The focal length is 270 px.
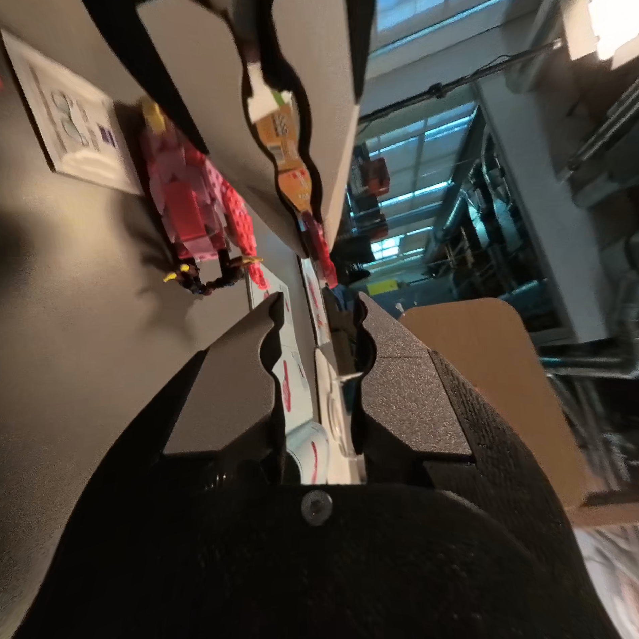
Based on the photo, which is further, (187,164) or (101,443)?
(187,164)

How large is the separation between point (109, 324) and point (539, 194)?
3514mm

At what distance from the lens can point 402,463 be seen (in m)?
0.065

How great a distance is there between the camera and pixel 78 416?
10.6cm

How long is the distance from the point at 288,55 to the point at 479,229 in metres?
5.129

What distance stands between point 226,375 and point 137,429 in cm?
2.5

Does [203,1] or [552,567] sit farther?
[203,1]

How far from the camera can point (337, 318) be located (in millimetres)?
3211

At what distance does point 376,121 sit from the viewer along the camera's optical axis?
3268 mm

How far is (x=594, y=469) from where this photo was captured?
301.6 cm

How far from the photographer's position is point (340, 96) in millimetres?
103

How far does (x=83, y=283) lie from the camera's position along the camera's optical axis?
4.72 inches

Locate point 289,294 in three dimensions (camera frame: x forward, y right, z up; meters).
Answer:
(0.418, -0.046, 0.039)

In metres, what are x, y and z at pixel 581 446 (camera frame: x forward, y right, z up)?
(3.149, 3.045, -1.481)

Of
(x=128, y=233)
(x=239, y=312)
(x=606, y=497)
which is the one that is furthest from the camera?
(x=606, y=497)

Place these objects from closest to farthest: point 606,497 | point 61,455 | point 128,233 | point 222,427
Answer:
point 222,427
point 61,455
point 128,233
point 606,497

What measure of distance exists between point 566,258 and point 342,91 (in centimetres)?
328.1

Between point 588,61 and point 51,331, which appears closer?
point 51,331

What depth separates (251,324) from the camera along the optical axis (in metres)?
0.108

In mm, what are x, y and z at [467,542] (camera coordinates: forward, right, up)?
(46, 25, -38)

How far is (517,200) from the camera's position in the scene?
2718mm

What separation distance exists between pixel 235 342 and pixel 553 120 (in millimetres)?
3948

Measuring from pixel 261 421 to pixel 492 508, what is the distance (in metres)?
0.053
